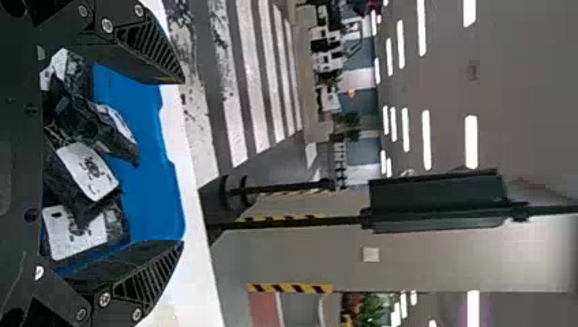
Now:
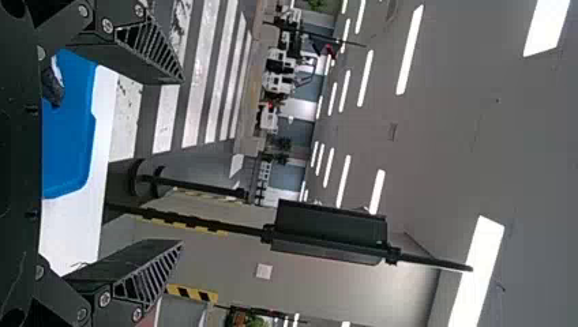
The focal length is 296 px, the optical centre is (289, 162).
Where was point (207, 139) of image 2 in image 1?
[278, 138]
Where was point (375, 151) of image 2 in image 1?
[457, 99]
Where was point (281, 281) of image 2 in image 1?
[392, 261]
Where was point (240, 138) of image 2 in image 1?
[307, 127]
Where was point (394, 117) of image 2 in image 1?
[470, 54]
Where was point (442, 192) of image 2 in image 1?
[562, 121]
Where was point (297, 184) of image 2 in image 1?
[376, 155]
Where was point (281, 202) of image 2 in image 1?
[371, 183]
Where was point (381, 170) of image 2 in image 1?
[470, 117]
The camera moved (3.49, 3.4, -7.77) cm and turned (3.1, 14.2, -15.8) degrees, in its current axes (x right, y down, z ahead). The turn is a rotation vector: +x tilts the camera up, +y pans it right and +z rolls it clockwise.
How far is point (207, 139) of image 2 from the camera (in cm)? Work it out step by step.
In image 1: (278, 138)
Lens distortion: small
Without the rotation = (278, 138) rotated by (-3.1, -14.2, 15.8) degrees = (209, 141)
Parallax in x = 209 - 207 = 2 px, too small to triangulate
Depth by eye ≈ 442.0 cm
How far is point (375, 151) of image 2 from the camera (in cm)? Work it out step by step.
In image 1: (457, 99)
Lens distortion: small
Without the rotation = (457, 99) rotated by (-3.1, -14.2, 15.8) degrees = (378, 154)
Parallax in x = 378 - 375 = 3 px, too small to triangulate
Depth by eye ≈ 512.1 cm
